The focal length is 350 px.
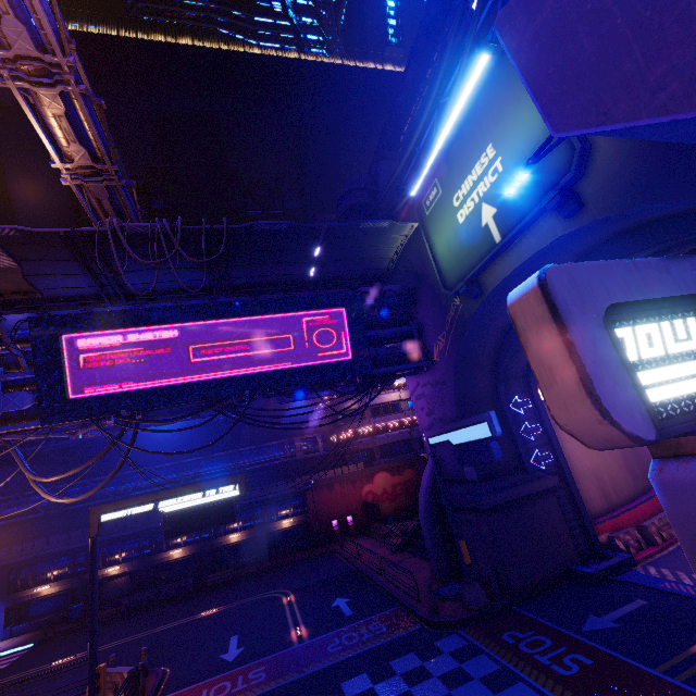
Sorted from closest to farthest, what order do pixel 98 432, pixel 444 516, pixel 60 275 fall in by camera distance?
pixel 60 275 < pixel 98 432 < pixel 444 516

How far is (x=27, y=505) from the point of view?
29.4 m

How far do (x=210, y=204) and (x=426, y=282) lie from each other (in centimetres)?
6280

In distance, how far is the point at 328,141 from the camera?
71.7 m

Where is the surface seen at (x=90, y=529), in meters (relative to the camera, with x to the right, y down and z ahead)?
(-8.96, 6.31, 12.12)

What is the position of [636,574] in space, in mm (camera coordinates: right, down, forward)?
(11758, 9234, 14172)

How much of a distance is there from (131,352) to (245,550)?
88.7 feet

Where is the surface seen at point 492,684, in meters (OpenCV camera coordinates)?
(4.18, 9.75, 10.09)

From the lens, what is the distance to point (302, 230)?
13.8 meters

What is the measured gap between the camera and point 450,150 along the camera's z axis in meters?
14.6

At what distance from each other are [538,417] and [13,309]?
24575 mm

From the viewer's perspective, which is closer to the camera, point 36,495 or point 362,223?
point 362,223

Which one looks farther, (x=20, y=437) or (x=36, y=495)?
(x=36, y=495)

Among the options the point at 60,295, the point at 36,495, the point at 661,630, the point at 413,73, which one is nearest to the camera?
the point at 661,630

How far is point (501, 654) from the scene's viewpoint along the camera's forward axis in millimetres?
11352

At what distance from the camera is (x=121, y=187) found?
19.4 metres

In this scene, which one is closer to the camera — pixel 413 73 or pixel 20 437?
pixel 20 437

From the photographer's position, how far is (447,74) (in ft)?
122

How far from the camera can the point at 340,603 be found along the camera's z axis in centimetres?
1891

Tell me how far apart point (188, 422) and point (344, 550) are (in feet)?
68.6

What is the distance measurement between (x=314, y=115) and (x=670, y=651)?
3189 inches

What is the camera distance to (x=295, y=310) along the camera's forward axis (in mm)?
16969

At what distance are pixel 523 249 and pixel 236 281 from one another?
11992mm
